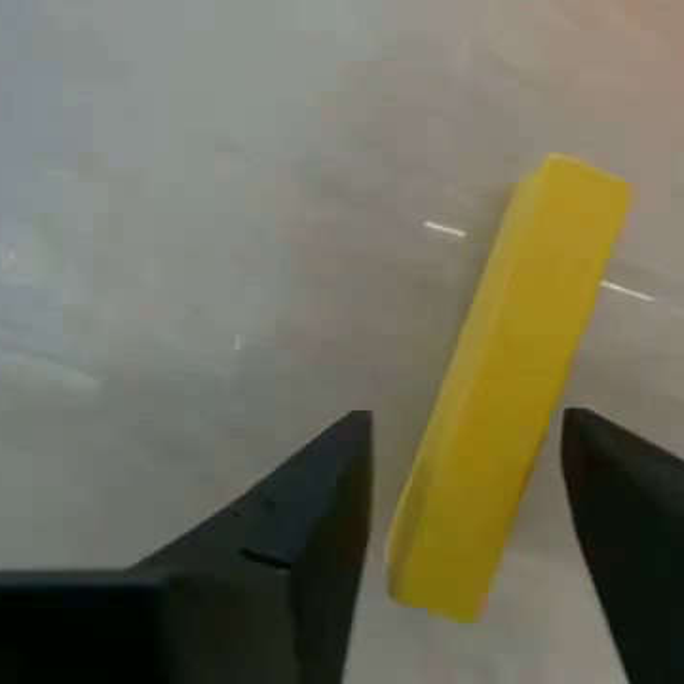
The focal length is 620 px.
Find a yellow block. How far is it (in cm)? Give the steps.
Position in the image: (531, 306)
Edge pixels: (421, 606), (584, 164)
Span in the image = √((584 - 421)² + (606 - 164)²) = 471 px
Real span ≈ 7.5 cm
Depth = focal length × real span / span in the image = 620 × 7.5 / 471 = 9.9 cm
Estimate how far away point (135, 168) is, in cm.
12.4
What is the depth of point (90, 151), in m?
0.123
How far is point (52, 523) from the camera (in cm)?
12.6
